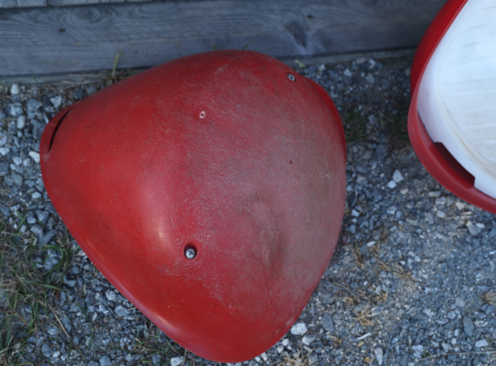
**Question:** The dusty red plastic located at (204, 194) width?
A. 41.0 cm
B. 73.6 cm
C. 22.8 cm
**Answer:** A

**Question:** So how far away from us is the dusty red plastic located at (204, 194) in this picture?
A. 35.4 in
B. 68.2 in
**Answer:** A

